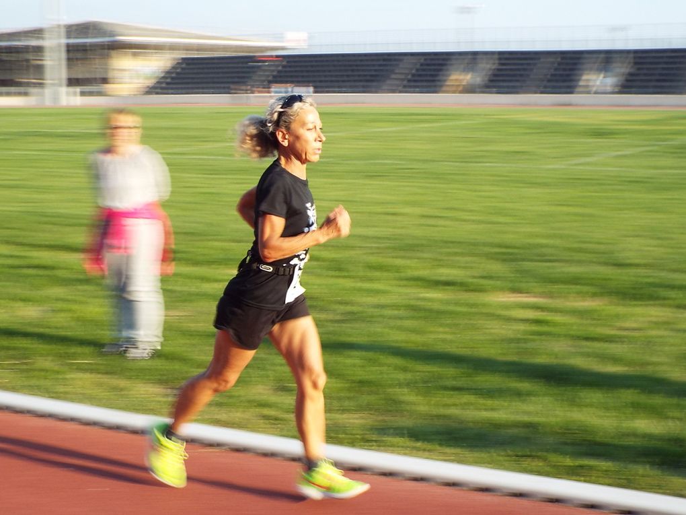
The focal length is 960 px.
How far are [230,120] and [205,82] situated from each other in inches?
1166

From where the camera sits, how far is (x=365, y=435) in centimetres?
485

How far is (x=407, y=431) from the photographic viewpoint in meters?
4.92

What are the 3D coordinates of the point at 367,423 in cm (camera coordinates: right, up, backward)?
(13, -88, -506)

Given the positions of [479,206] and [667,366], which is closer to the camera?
[667,366]

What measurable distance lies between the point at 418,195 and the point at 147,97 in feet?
152

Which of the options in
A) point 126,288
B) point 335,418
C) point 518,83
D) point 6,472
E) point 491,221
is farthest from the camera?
point 518,83

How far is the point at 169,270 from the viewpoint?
651 centimetres

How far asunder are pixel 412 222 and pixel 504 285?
372cm

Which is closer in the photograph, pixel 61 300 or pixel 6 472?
pixel 6 472

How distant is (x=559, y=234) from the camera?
10875 mm

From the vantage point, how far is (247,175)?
1739cm

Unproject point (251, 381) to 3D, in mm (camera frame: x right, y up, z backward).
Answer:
(-558, -752, -5816)

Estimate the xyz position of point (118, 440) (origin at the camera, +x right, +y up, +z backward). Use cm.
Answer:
(-110, -90, -470)

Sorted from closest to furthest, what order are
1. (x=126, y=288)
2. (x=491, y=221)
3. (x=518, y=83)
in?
(x=126, y=288) → (x=491, y=221) → (x=518, y=83)

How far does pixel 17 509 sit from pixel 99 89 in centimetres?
6200

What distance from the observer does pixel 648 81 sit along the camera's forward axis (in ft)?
165

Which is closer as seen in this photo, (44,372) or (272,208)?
(272,208)

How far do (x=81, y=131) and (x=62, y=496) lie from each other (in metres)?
26.8

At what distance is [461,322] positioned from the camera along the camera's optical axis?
7.14m

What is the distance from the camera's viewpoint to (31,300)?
26.3ft

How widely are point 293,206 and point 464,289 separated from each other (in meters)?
4.66

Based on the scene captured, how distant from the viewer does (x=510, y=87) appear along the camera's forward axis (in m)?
53.5
